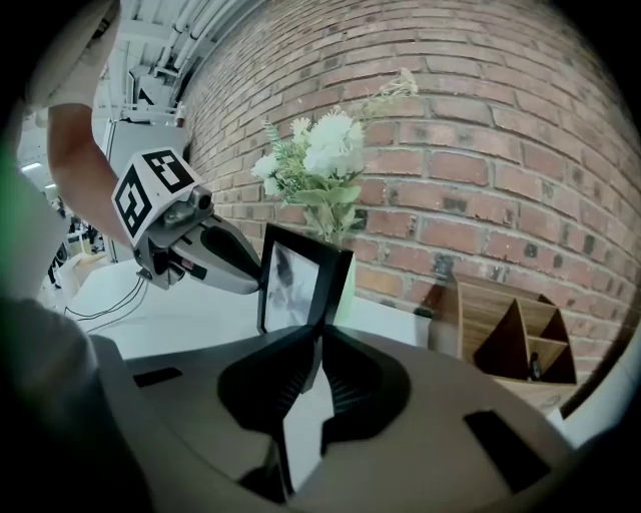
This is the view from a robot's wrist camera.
Operator: Which is closer to the camera if you compare the surface at (442, 332) and the surface at (241, 335)? Tell me briefly.
Robot: That would be the surface at (442, 332).
Operator: Is the distance from the camera to the surface at (289, 273) smaller than the distance from the camera to the surface at (360, 160)?
Robot: Yes
Operator: What's the camera depth reading for the surface at (293, 200)? Tell me briefly.
Robot: Close to 0.234 metres.
